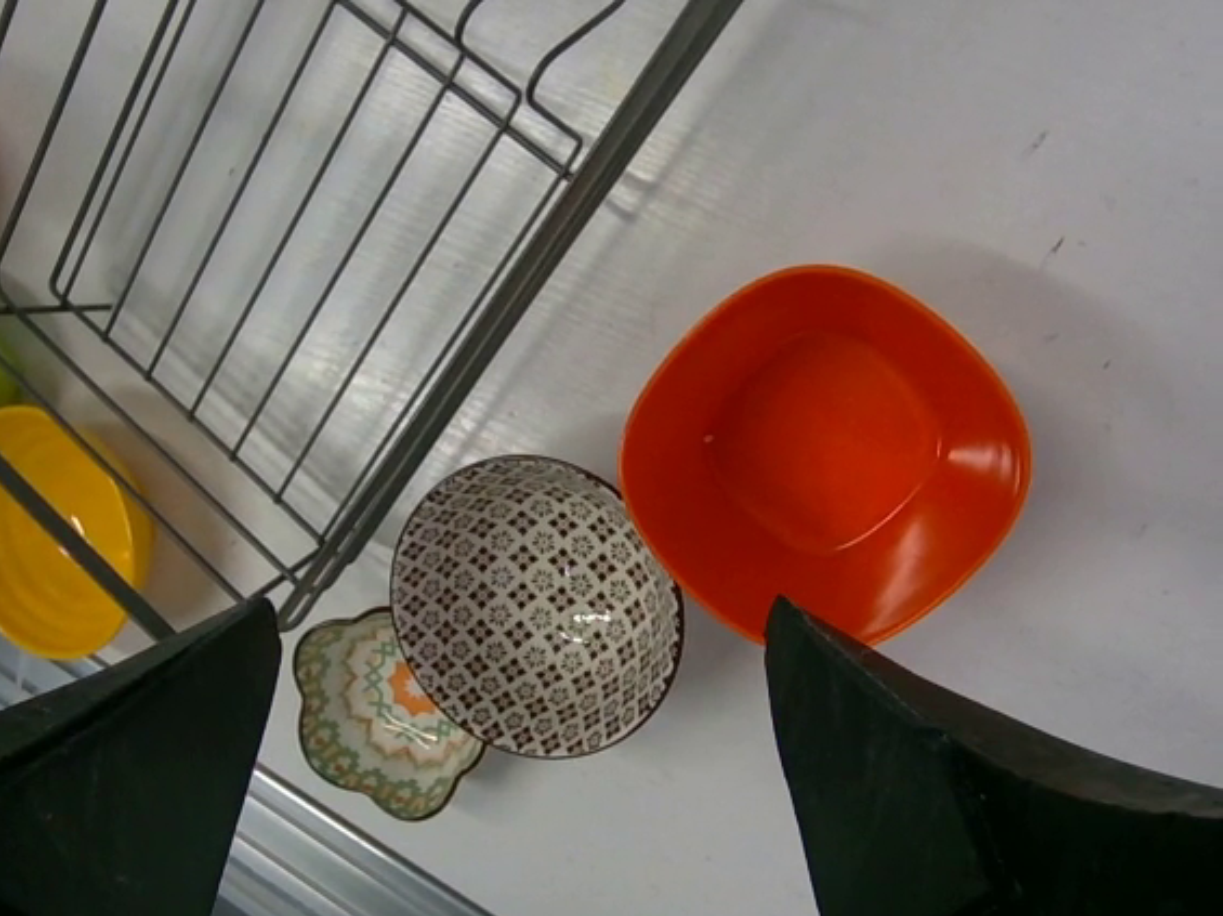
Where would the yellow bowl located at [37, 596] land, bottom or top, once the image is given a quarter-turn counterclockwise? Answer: Bottom.
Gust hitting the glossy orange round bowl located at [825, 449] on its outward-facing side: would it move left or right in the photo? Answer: Left.
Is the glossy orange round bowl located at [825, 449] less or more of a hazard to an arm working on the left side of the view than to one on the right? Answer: Less.
